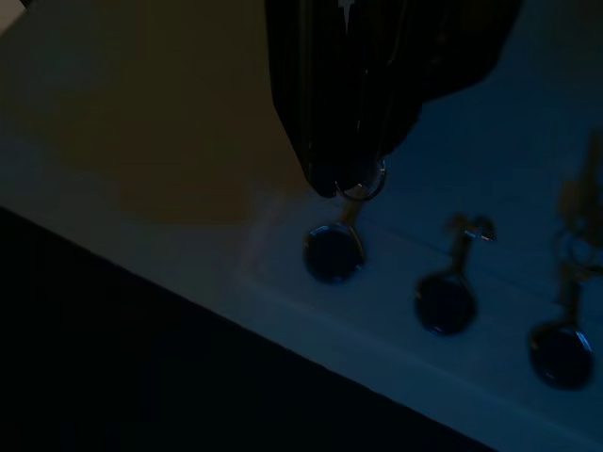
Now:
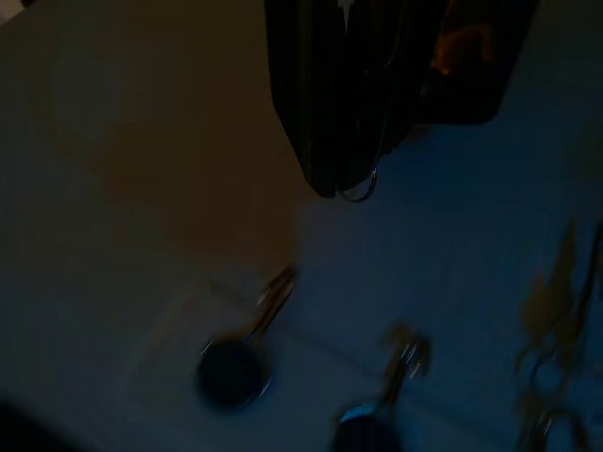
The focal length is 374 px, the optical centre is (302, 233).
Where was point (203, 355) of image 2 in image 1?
[309, 242]
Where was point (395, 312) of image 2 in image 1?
[457, 203]
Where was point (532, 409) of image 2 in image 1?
[568, 271]
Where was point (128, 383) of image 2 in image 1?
[252, 266]
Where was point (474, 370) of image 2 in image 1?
[522, 245]
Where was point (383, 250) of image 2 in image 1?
[444, 155]
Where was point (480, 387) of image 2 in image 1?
[527, 257]
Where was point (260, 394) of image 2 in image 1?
[358, 269]
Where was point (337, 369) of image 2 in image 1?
[416, 248]
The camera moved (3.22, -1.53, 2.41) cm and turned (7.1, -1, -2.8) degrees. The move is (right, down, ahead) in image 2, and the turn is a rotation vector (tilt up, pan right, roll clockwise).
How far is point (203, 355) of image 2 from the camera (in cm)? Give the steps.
Match in image 1: (309, 242)
Lens distortion: small
With the camera's turn undone = (309, 242) rotated by (-7.1, 1, 2.8) degrees = (314, 289)
Shift in x = 314 - 203 = 111 px
Pixels from centre = 314 - 302 = 12 px
Depth = (focal length * move right - pixels from centre * move ahead) / shift = (374 * 3.22 - 12 * 2.41) / 111 = (1204.28 - 28.92) / 111 = 1175.36 / 111 = 10.6 cm
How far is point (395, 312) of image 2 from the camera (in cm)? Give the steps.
Match in image 1: (457, 203)
Lens distortion: small
With the camera's turn undone = (457, 203) rotated by (-7.1, 1, 2.8) degrees = (465, 257)
Shift in x = 465 - 395 = 70 px
Pixels from centre = 465 - 302 = 163 px
Depth = (focal length * move right - pixels from centre * move ahead) / shift = (374 * 3.22 - 163 * 2.41) / 70 = (1204.28 - 392.83) / 70 = 811.45 / 70 = 11.6 cm
